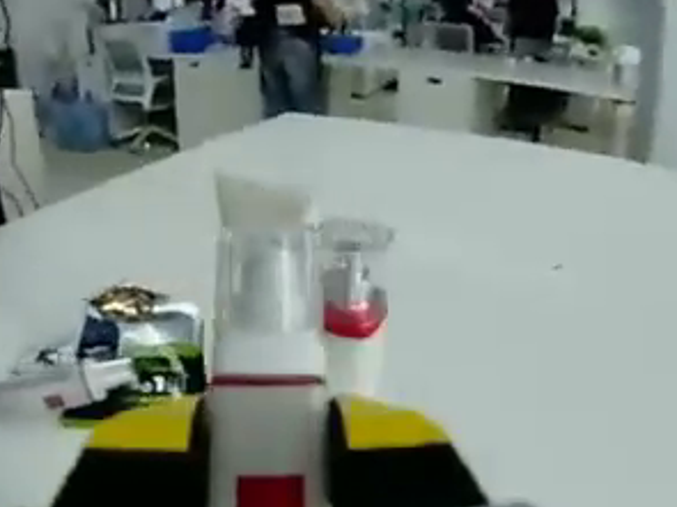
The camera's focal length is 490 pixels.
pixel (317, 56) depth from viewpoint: 2.40m.
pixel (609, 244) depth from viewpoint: 0.58m.
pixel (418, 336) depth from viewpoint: 0.43m.
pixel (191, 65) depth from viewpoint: 2.78m.
